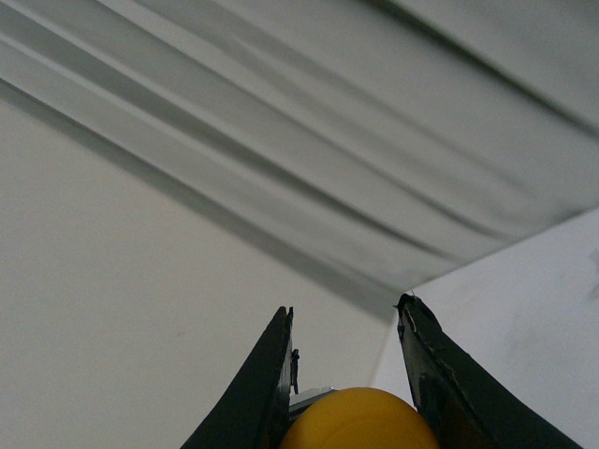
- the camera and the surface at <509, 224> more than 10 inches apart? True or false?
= True.
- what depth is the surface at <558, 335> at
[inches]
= 17.1
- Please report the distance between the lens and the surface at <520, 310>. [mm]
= 517
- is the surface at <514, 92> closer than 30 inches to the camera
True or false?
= True.
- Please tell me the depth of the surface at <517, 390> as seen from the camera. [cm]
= 45.6
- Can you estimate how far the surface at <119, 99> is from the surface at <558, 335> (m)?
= 0.769
